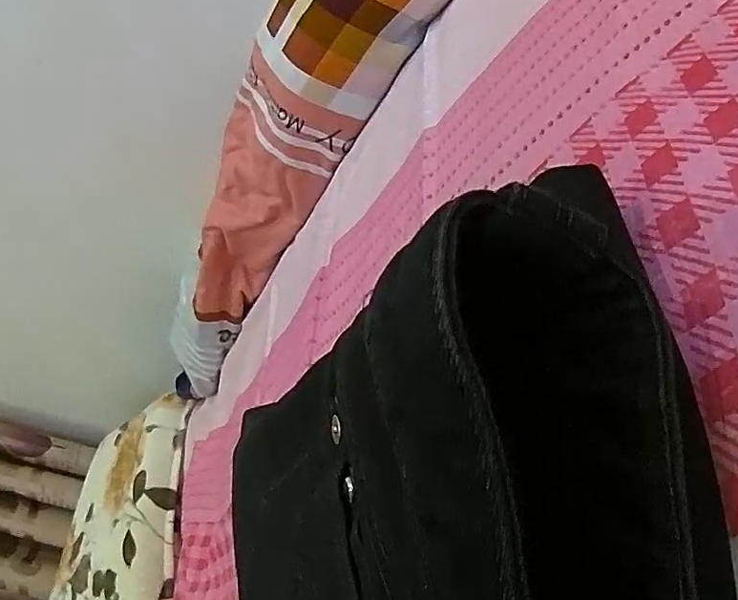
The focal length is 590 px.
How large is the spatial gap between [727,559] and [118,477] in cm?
98.8

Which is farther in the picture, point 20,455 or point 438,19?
point 20,455

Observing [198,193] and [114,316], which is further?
[114,316]

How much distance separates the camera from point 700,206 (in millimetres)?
141

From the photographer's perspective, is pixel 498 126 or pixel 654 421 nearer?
pixel 654 421

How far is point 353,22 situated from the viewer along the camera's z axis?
0.475m

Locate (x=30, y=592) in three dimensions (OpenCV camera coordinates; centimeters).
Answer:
(-77.9, 54.9, 100.7)

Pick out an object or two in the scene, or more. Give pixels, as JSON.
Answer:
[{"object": "pants", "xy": [514, 564]}]

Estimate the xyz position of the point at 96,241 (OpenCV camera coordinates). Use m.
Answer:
(-0.439, -0.115, 0.873)

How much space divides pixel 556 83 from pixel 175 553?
31.73 inches

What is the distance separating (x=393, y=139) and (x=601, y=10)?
0.732 feet

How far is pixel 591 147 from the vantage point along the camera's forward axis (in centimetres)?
20.0

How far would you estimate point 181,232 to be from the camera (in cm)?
86.9

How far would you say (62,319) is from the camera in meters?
1.005

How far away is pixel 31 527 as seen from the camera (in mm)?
1091

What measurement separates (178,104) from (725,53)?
68.1 centimetres

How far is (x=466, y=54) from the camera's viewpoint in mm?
370

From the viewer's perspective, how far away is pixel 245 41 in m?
0.644
